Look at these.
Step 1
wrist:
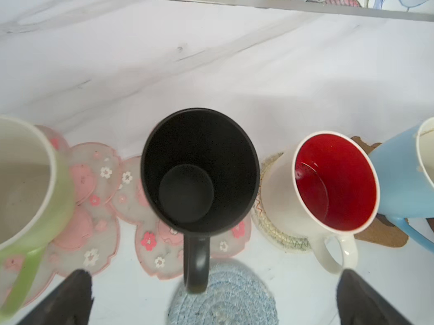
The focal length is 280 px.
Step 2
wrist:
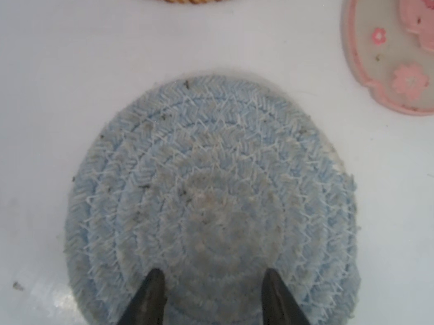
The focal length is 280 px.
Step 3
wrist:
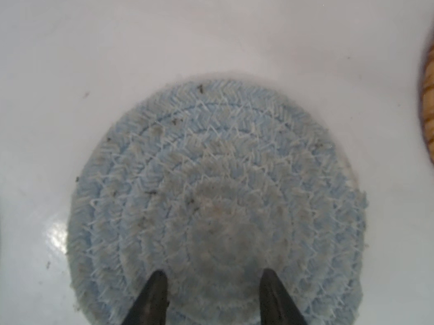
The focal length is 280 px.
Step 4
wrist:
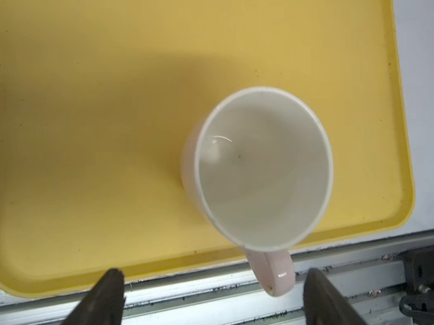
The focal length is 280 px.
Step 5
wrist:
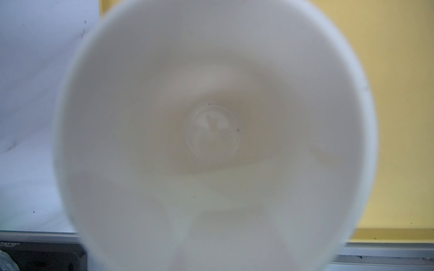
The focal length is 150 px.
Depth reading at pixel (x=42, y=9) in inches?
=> about 6.6 in
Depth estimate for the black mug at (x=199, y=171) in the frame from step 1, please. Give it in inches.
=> about 11.9 in
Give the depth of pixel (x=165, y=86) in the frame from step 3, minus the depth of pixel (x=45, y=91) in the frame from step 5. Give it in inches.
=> -2.9 in
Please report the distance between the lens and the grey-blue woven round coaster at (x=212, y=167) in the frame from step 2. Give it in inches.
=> about 4.0 in
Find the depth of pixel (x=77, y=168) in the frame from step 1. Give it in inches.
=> about 11.1 in
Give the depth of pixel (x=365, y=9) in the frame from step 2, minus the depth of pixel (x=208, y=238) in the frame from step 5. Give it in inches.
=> 1.5 in
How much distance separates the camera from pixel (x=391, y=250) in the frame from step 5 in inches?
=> about 6.6 in
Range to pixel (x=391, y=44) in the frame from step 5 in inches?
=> about 6.1 in
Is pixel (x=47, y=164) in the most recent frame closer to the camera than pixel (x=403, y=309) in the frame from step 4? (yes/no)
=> yes
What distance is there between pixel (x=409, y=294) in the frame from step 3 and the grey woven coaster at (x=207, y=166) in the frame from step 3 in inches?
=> about 3.7 in
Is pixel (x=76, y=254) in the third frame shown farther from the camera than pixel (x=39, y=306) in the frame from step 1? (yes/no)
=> yes
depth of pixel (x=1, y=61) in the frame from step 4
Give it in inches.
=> about 7.8 in
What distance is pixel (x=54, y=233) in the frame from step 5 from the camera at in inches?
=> about 7.0 in
